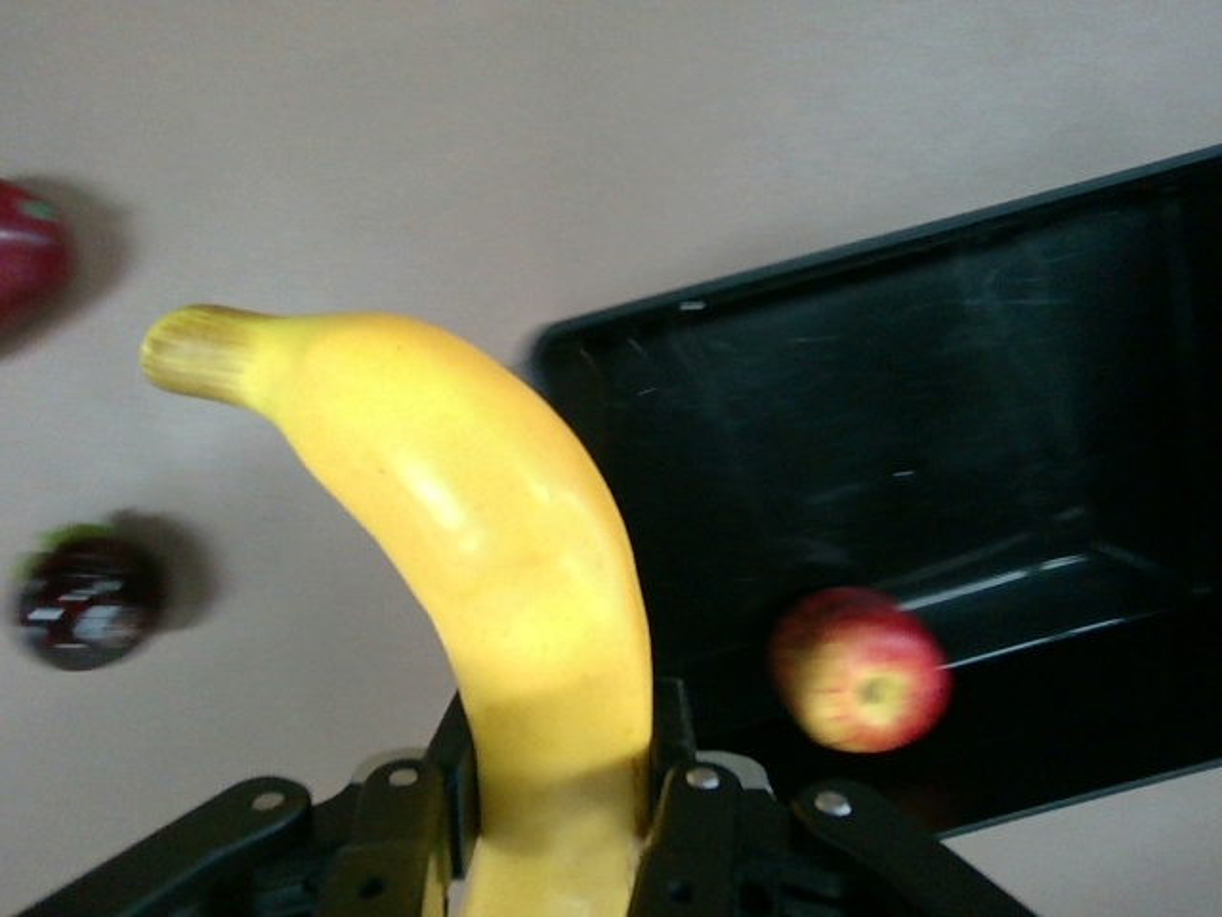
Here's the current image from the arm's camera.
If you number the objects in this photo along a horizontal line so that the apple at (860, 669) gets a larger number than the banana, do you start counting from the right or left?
Left
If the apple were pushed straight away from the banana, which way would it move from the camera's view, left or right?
Right
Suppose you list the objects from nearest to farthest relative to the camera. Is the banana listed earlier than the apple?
Yes
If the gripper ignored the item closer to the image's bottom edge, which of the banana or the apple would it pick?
The banana
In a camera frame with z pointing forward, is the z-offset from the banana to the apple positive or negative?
Positive
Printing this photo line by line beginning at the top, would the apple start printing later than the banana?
Yes
